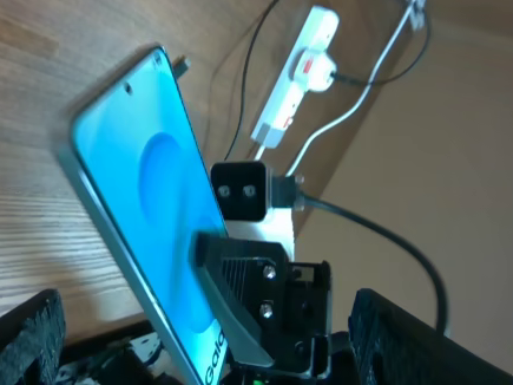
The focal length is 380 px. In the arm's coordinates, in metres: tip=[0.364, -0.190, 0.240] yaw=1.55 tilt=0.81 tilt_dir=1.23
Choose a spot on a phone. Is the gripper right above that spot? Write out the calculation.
Phone: at (127, 150)
Going straight down, the gripper lands at: (117, 225)
Gap right in the picture ≈ 0.015 m
Gap up in the picture ≈ 0.014 m
Picture right, in the arm's axes = (cos(yaw), sin(yaw)) = (cos(1.55), sin(1.55)) = (0.021, 1.000)
Picture up, in the arm's axes = (-sin(yaw), cos(yaw)) = (-1.000, 0.021)
Move = gap right × picture right + gap up × picture up = 0.015 × (0.021, 1.000) + 0.014 × (-1.000, 0.021) = (-0.014, 0.015) m
New position = tip + move = (0.364, -0.190) + (-0.014, 0.015) = (0.350, -0.175) m
Distance to move = √((-0.014)² + 0.015²) = 0.021 m
Lined up (within 0.02 m)? 0.021 ≥ 0.02, so no
